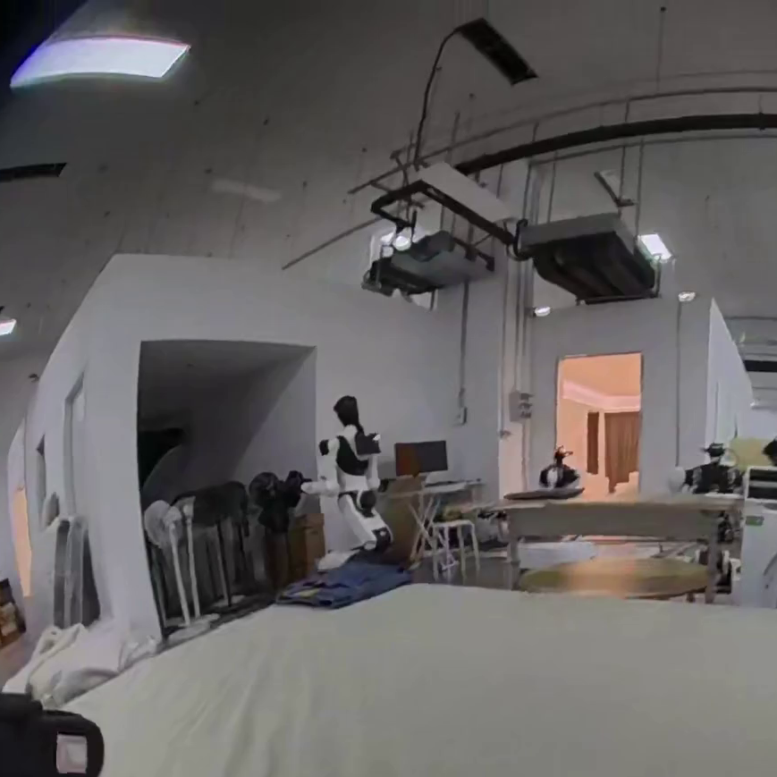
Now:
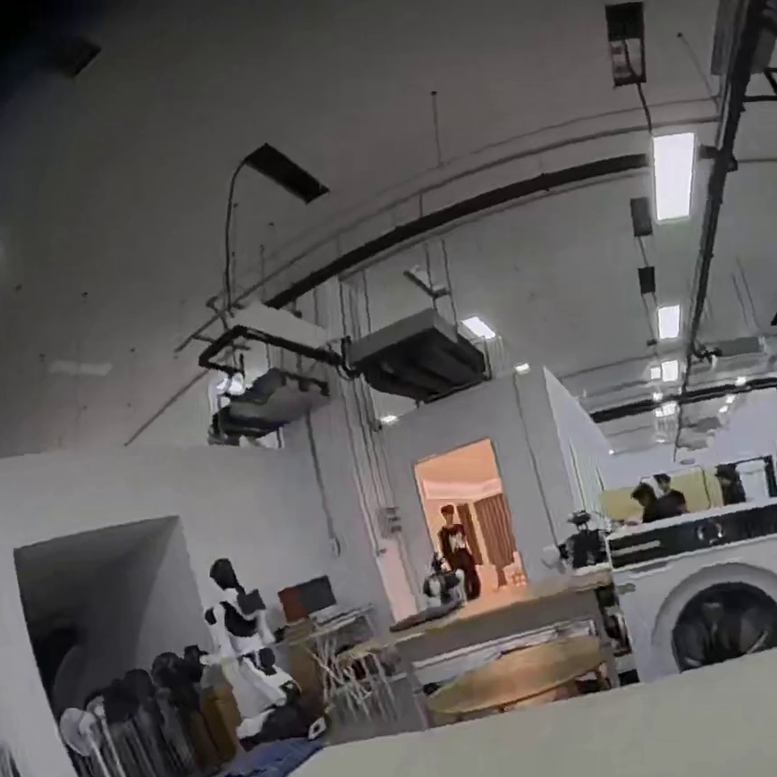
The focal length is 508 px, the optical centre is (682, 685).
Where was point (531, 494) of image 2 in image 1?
[666, 419]
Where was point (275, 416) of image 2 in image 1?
[435, 277]
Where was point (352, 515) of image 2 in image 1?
[486, 391]
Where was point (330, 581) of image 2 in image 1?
[447, 448]
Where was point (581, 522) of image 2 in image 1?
[715, 454]
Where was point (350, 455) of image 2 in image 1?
[499, 334]
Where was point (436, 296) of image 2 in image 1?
[622, 205]
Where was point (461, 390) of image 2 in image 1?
[624, 300]
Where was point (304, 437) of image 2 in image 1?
[458, 305]
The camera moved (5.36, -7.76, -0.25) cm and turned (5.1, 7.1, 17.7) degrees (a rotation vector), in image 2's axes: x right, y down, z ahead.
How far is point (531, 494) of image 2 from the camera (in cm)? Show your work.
Same point in image 1: (666, 419)
Lens distortion: too large to triangulate
Depth ≈ 582.6 cm
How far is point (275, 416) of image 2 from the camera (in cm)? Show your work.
Same point in image 1: (435, 277)
Lens distortion: too large to triangulate
Depth ≈ 402.3 cm
